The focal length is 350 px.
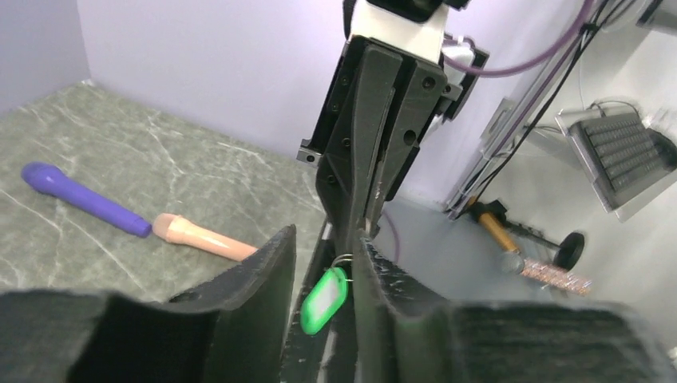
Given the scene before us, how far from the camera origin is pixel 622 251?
106.4 cm

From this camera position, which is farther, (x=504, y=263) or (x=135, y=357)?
(x=504, y=263)

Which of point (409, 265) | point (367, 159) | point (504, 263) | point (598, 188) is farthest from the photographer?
point (504, 263)

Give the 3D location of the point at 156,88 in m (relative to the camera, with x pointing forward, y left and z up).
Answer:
(0.874, 0.464, 0.270)

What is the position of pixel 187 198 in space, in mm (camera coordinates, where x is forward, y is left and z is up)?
(681, 298, -9)

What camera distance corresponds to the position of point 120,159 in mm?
703

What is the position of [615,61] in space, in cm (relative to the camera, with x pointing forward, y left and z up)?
(75.8, -61.9, 29.5)

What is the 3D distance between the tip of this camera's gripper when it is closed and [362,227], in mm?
45

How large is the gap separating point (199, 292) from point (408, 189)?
0.858m

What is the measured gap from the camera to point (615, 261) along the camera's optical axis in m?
1.083

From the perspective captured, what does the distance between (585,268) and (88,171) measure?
4.578 feet

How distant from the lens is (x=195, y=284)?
55.2 cm

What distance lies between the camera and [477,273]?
759 mm

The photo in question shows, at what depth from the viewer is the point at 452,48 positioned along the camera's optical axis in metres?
0.478

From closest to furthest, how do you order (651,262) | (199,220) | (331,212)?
(331,212), (199,220), (651,262)

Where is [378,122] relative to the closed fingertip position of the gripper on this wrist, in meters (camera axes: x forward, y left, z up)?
(0.051, -0.030, 0.059)

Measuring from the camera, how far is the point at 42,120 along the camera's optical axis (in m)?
0.723

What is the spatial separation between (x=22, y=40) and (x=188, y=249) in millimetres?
568

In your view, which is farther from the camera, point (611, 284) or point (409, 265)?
point (611, 284)

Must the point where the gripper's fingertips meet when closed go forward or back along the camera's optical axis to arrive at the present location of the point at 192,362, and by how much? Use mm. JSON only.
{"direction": "back", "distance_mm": 99}

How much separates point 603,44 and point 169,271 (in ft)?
3.227

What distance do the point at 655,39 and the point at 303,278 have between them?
0.882m

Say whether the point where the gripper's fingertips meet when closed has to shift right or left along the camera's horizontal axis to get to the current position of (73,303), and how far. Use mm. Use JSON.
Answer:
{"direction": "left", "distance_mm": 20}

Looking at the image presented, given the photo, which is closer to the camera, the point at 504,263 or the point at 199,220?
the point at 199,220

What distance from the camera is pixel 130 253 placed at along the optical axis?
558mm

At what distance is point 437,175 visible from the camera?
34.77 inches

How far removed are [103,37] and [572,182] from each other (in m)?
1.278
